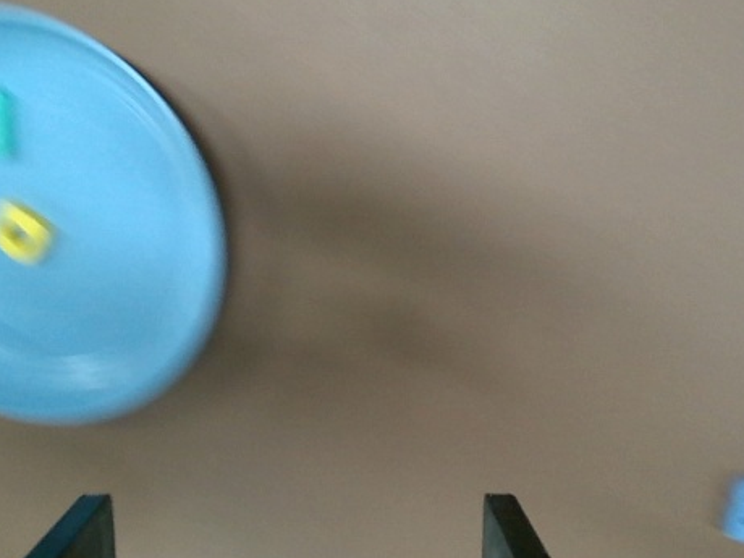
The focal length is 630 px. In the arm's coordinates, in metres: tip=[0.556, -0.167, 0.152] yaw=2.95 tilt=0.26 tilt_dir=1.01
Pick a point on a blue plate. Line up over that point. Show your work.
Blue plate: at (123, 345)
Spot straight below the gripper: (348, 291)
Gap right in the image ~ -0.116 m
Gap up in the image ~ -0.028 m
Image right, in the arm's axes = (cos(yaw), sin(yaw)) = (cos(2.95), sin(2.95)) = (-0.982, 0.190)
Image up, in the arm's axes = (-sin(yaw), cos(yaw)) = (-0.190, -0.982)
Move = gap right * image right + gap up * image up = -0.116 * (-0.982, 0.190) + (-0.028) * (-0.190, -0.982) = (0.119, 0.005) m
New position = tip + move = (0.556, -0.167) + (0.119, 0.005) = (0.675, -0.162) m
Length of the move = sqrt(0.119**2 + 0.005**2) = 0.119 m
Already lined up (within 0.02 m)? 0.119 >= 0.02, so no
